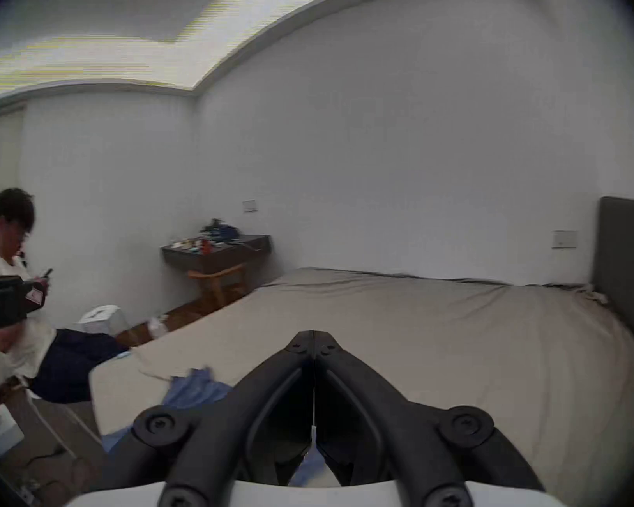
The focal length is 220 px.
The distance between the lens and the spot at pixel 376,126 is 108 cm.
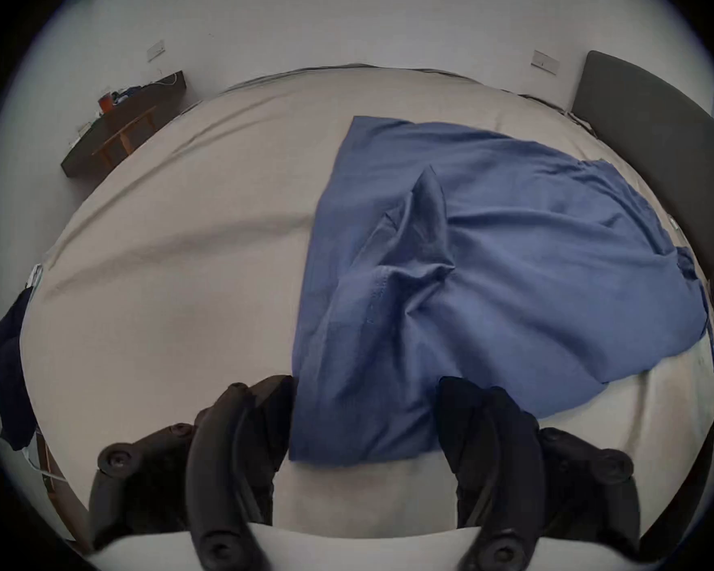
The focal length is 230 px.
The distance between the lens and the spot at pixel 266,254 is 15 cm.
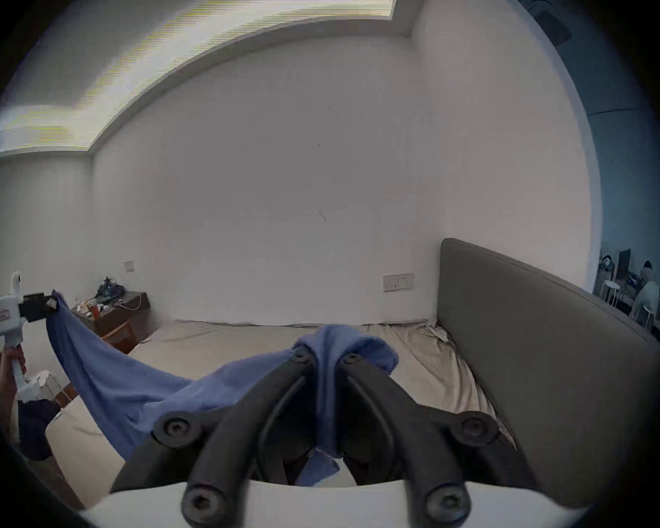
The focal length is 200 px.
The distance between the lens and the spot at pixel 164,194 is 106 cm.
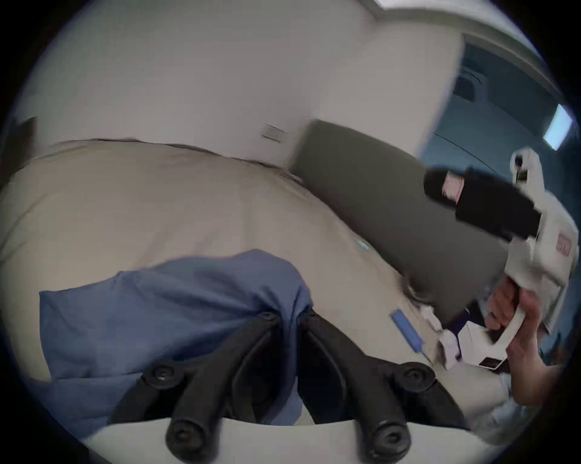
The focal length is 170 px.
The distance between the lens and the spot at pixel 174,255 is 30 cm.
